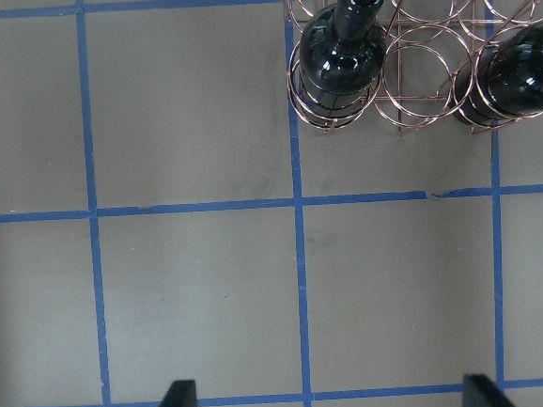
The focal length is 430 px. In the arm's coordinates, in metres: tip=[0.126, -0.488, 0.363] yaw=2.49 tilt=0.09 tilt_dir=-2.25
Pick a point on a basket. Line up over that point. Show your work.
Basket: pixel (423, 76)
Where the gripper would land: (304, 273)
Offset right in the picture ~ 0.142 m
Offset up in the picture ~ 0.233 m
Picture right, in the arm's axes = (cos(yaw), sin(yaw)) = (cos(2.49), sin(2.49)) = (-0.795, 0.606)
Picture up, in the arm's axes = (-sin(yaw), cos(yaw)) = (-0.606, -0.795)
Move = offset right * picture right + offset up * picture up = 0.142 * (-0.795, 0.606) + 0.233 * (-0.606, -0.795) = (-0.254, -0.099) m
Goal = tip + move = (0.126, -0.488) + (-0.254, -0.099) = (-0.128, -0.587) m
Distance to move = sqrt((-0.254)**2 + (-0.099)**2) = 0.273 m
Lined up to begin with (within 0.02 m)? 0.273 >= 0.02, so no
